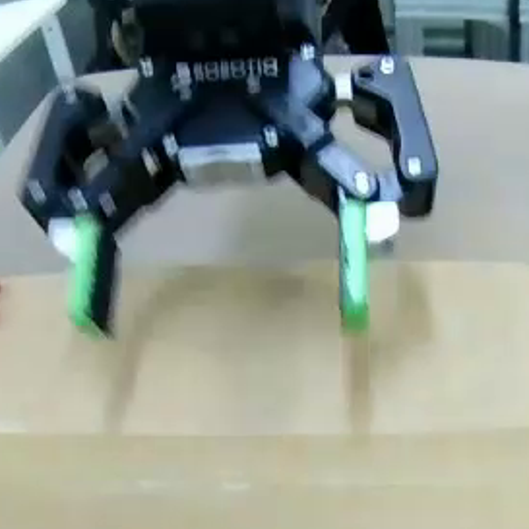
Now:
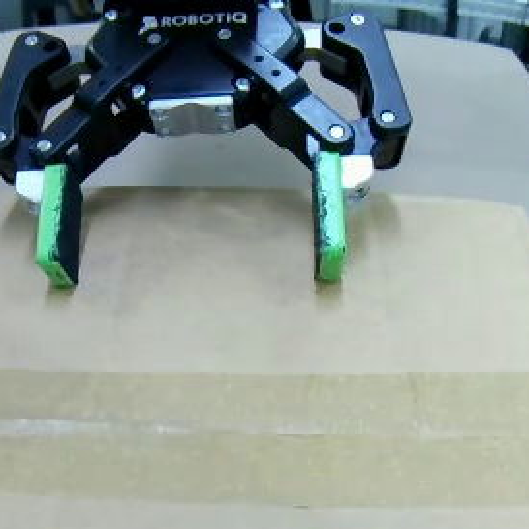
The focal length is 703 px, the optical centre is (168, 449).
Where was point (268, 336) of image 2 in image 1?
[317, 402]
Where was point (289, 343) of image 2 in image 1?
[334, 409]
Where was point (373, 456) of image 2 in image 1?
[399, 508]
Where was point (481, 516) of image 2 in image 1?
out of view
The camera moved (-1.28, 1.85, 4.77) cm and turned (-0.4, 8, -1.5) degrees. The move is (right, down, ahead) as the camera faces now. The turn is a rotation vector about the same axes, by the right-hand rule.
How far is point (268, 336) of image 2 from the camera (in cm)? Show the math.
In image 1: (317, 402)
Lens distortion: small
Corrected for the turn = (317, 402) rotated by (0.4, -8, 1.5) degrees = (218, 401)
Disparity in y = 401 - 336 = 65 px
Pixels from centre = 401 - 449 = -48 px
Depth = (focal length * move down - pixels from centre * move ahead) / disparity = (703 * 1.85 - (-48) * 4.77) / 65 = (1300.55 - (-228.96)) / 65 = 1529.51 / 65 = 23.5 cm
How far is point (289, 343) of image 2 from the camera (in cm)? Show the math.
In image 1: (334, 409)
Lens distortion: small
Corrected for the turn = (334, 409) rotated by (0.4, -8, 1.5) degrees = (234, 408)
Disparity in y = 408 - 343 = 65 px
Pixels from centre = 408 - 449 = -41 px
Depth = (focal length * move down - pixels from centre * move ahead) / disparity = (703 * 1.85 - (-41) * 4.77) / 65 = (1300.55 - (-195.57)) / 65 = 1496.12 / 65 = 23.0 cm
